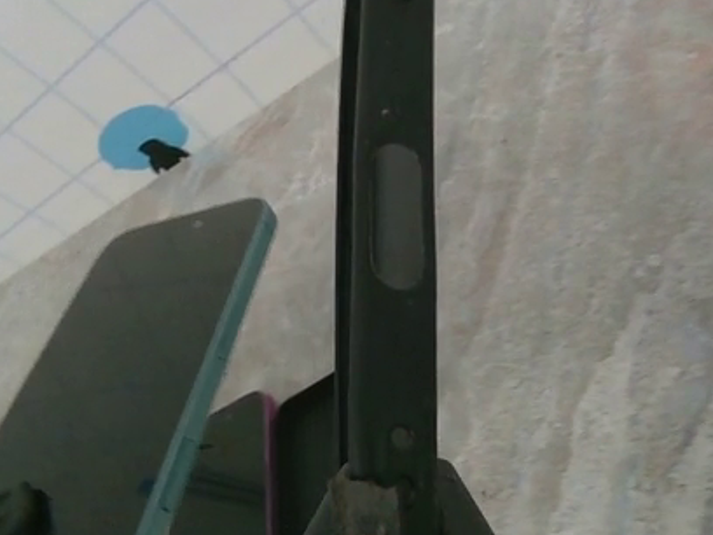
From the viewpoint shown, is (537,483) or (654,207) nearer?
(537,483)

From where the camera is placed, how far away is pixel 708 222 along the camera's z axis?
0.260 metres

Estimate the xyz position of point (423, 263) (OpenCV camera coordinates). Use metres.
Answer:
(0.008, -0.001, 0.084)

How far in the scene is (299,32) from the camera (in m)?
0.521

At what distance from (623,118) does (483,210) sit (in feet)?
0.258

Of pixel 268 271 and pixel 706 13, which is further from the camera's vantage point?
pixel 268 271

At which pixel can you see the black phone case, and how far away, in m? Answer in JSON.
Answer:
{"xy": [395, 90], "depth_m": 0.089}

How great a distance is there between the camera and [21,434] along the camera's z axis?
0.192 metres

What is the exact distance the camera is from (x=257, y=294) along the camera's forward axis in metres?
0.424

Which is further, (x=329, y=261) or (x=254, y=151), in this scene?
(x=254, y=151)

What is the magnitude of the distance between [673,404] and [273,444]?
0.615 ft

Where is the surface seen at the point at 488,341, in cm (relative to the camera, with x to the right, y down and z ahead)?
(5.8, 3.2, 29.9)

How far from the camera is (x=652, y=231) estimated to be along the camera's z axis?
10.77 inches

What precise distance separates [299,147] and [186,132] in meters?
0.159

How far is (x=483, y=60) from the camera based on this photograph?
1.313 ft

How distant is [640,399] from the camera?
24.4cm

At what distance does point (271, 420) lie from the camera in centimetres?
34.7
